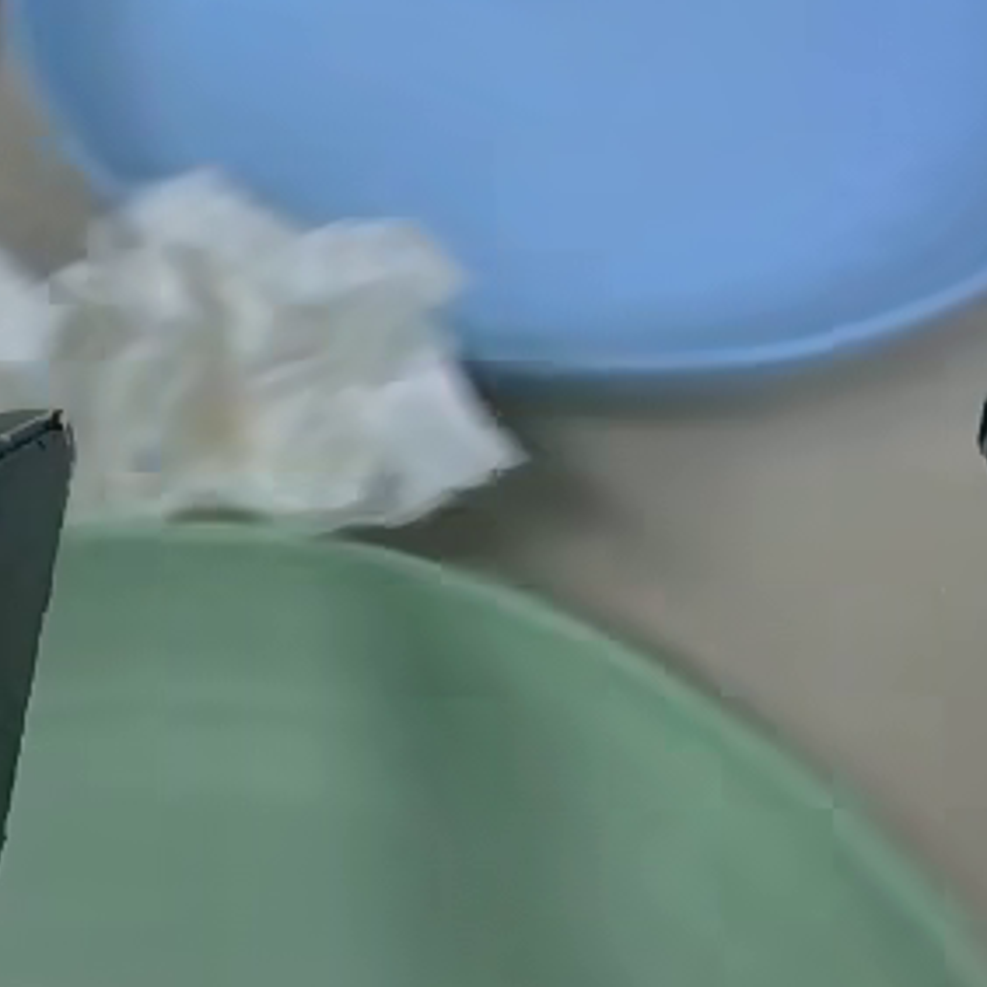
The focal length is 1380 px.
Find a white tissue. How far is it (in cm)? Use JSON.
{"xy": [239, 358], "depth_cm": 15.0}
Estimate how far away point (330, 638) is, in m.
0.161
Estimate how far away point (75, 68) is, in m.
0.218
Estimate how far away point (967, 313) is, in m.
0.214
